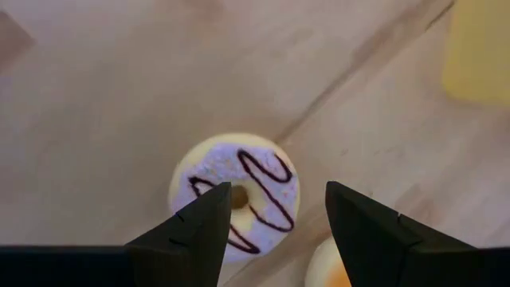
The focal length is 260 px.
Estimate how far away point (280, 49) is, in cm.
16.3
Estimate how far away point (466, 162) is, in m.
0.197
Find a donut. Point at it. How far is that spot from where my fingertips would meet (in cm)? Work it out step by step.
Where the fingertips would meet: at (281, 191), depth ≈ 11.0 cm
Donut: at (240, 159), depth ≈ 14.4 cm
Forward = object depth - fingertip depth = 14.4 - 11.0 = 3.4 cm
Right of the fingertips ≈ -2.0 cm
Down from the fingertips ≈ -1.2 cm
Straight-line distance = sqrt(forward^2 + right^2 + down^2) = sqrt(3.4^2 + (-2.0)^2 + (-1.2)^2) = 4.1 cm
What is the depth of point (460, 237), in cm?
21.0
